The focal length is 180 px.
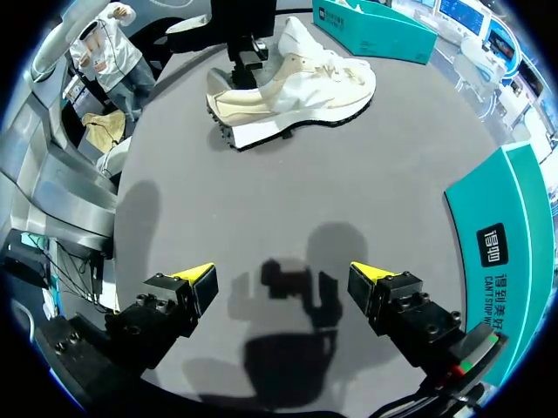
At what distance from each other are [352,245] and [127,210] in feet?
1.289

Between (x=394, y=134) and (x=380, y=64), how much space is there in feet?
0.864

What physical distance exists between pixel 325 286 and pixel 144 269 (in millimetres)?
279

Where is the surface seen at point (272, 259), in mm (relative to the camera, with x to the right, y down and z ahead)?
(-13, 72, 215)

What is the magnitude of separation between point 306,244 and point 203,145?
0.232 meters

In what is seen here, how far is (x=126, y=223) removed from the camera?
0.256m

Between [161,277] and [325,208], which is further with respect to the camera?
[325,208]

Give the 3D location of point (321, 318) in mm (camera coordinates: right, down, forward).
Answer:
(46, 141, 184)

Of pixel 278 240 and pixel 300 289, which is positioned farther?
pixel 278 240

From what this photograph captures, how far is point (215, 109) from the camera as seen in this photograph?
0.694 ft

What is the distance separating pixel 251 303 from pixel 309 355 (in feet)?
0.338

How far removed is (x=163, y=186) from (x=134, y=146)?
0.626ft

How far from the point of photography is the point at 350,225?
0.218m

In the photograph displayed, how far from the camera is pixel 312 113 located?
0.814ft

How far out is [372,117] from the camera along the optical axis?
0.273 meters

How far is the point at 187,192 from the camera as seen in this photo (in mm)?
260

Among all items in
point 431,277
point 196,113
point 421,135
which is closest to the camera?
point 431,277

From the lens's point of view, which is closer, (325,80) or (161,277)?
(161,277)

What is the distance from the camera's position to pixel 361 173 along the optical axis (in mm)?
240

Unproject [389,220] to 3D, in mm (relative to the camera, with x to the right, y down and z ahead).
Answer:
(140, 27, 214)

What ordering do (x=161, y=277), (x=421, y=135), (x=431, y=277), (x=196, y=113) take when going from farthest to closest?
(x=196, y=113), (x=421, y=135), (x=431, y=277), (x=161, y=277)

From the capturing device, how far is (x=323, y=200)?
23.3 centimetres

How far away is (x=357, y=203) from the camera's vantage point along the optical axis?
227mm
